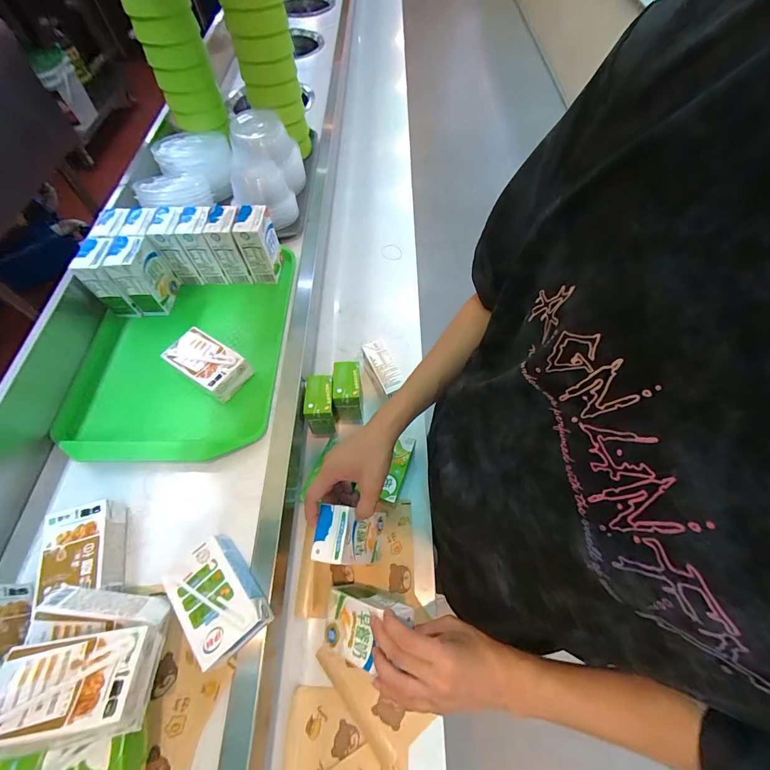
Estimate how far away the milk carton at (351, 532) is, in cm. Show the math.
Endpoints: (314, 531), (379, 542)
Real span ≈ 8.2 cm
Apparent span = sqrt((379 - 314)^2 + (542 - 531)^2) = 66 px
Focal length ≈ 350 px
Depth = focal length * real span / apparent span = 350 * 8.2 / 66 = 43.5 cm
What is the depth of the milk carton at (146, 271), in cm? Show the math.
Endpoints: (112, 238), (171, 311)
Real span ≈ 14.7 cm
Apparent span = sqrt((171 - 112)^2 + (311 - 238)^2) = 94 px
Depth = focal length * real span / apparent span = 350 * 14.7 / 94 = 54.7 cm
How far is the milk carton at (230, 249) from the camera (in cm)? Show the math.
Endpoints: (216, 206), (234, 283)
Real span ≈ 13.1 cm
Apparent span = sqrt((234 - 216)^2 + (283 - 206)^2) = 79 px
Depth = focal length * real span / apparent span = 350 * 13.1 / 79 = 58.0 cm
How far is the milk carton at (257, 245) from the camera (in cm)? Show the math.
Endpoints: (243, 205), (273, 283)
Real span ≈ 13.8 cm
Apparent span = sqrt((273 - 243)^2 + (283 - 205)^2) = 84 px
Depth = focal length * real span / apparent span = 350 * 13.8 / 84 = 57.5 cm
